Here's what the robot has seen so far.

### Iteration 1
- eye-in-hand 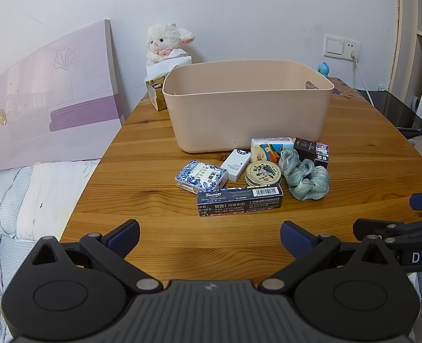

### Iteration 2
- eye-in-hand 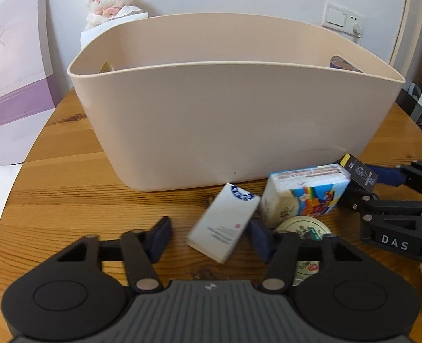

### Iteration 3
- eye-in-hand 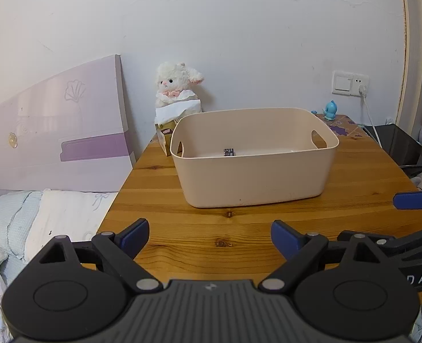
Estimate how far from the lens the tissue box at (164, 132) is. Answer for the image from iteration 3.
0.537m
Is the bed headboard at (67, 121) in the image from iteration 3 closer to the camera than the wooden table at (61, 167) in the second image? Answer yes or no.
no
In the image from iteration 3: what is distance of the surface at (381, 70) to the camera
0.593m
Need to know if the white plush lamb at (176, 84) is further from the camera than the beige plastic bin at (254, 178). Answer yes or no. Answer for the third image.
yes
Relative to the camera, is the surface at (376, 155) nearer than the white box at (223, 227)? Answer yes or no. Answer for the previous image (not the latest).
no
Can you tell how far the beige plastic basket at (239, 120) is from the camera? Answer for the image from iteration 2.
0.124m
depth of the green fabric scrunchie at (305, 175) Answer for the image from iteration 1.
0.293m
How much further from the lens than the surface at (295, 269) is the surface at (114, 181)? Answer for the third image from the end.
0.280m
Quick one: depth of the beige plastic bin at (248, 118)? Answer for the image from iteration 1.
0.316m
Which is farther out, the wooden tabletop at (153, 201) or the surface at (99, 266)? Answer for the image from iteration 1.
the wooden tabletop at (153, 201)
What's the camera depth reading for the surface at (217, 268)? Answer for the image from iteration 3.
0.289m
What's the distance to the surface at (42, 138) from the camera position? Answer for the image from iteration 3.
0.758m
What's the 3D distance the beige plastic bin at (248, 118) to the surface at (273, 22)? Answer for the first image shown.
0.534m
